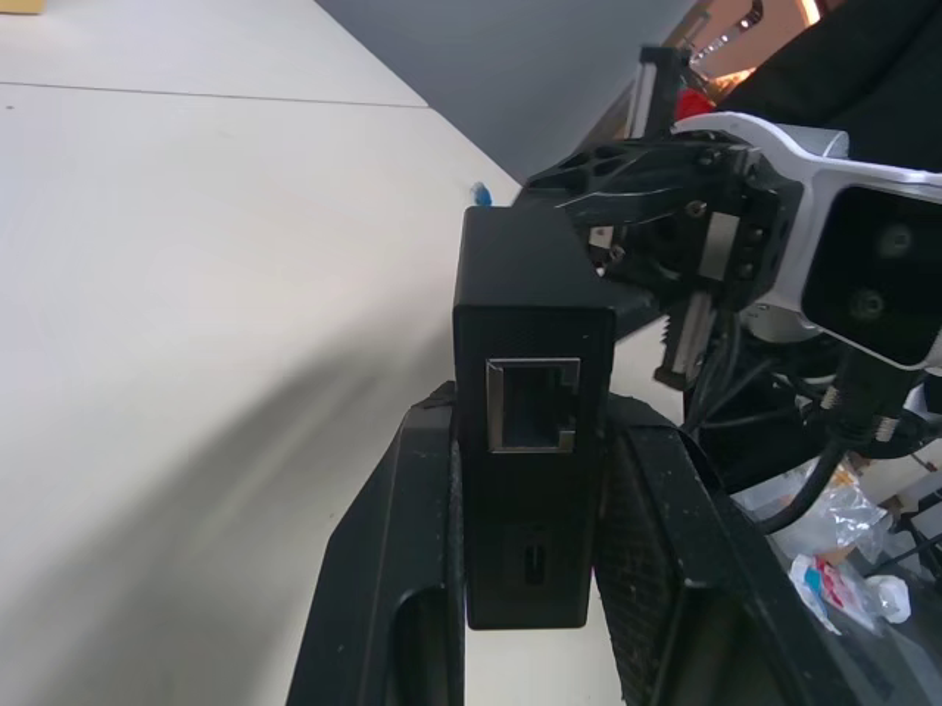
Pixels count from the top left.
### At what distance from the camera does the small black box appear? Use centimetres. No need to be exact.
Approximately 7cm.

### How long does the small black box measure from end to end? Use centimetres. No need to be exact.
7cm.

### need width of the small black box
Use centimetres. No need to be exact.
That'd be about 2cm.

